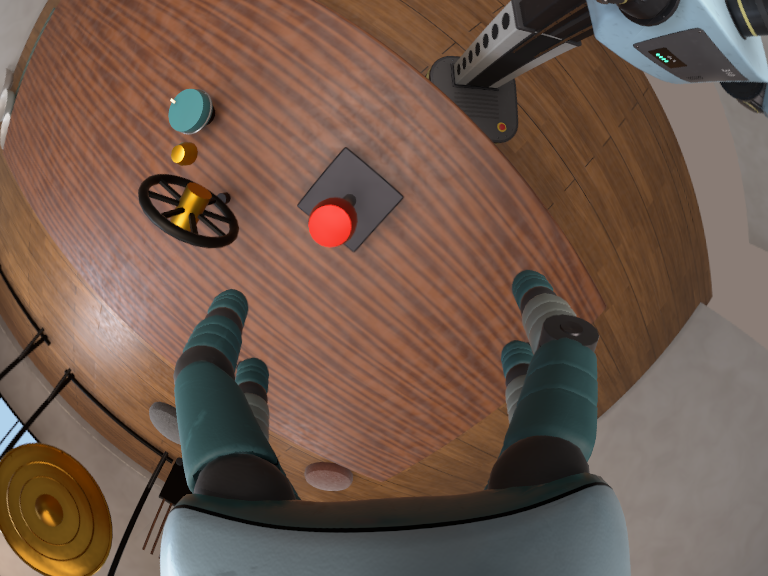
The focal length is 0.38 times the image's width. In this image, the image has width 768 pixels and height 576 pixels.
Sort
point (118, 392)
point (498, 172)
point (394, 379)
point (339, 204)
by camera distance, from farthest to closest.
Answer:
1. point (118, 392)
2. point (394, 379)
3. point (498, 172)
4. point (339, 204)

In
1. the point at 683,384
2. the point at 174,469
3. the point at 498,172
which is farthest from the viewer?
the point at 174,469

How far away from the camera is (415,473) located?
2558mm

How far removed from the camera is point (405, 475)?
2.567 metres

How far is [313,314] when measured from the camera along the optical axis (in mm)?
897

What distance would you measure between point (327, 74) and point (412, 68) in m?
0.229

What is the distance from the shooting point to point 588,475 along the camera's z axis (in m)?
0.029

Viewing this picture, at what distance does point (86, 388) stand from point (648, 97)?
21.316 ft

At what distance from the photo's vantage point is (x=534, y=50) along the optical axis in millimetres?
592

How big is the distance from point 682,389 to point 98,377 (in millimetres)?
6377

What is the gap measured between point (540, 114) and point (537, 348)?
185.1cm

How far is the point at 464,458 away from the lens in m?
2.492

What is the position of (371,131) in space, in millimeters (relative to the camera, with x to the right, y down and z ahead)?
(-33, -414, 691)

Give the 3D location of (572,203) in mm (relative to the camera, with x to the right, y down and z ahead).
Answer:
(1216, -545, 1543)

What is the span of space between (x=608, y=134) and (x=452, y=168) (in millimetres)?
1621

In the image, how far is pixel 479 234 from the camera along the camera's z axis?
2.668 feet

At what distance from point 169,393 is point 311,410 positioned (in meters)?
2.055

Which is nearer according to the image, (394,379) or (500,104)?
(394,379)

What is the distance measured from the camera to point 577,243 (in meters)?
1.651

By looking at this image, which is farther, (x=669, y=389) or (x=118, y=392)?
(x=118, y=392)

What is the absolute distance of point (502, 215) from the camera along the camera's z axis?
0.791 meters

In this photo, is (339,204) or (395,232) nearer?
(339,204)

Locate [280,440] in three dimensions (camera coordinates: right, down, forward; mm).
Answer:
(-948, 1397, 2289)
